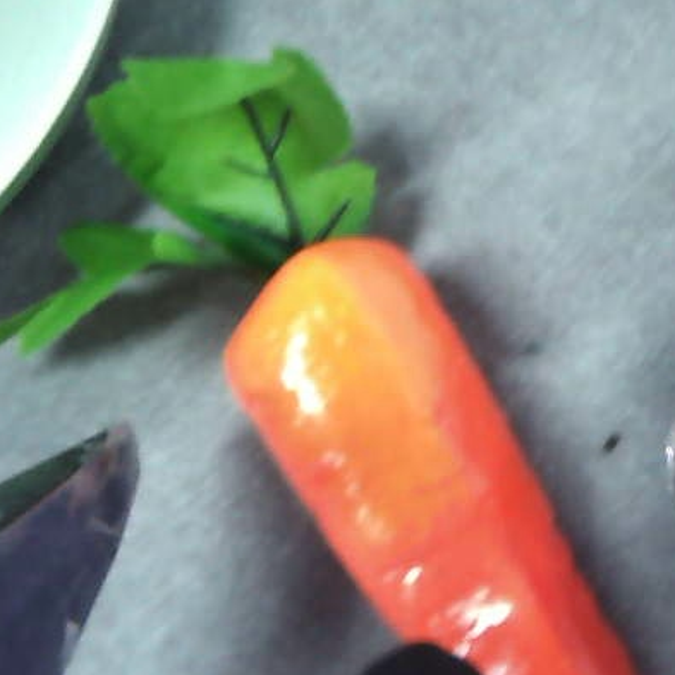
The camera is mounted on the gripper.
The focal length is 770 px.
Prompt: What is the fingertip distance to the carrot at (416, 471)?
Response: Approximately 1.1 cm.

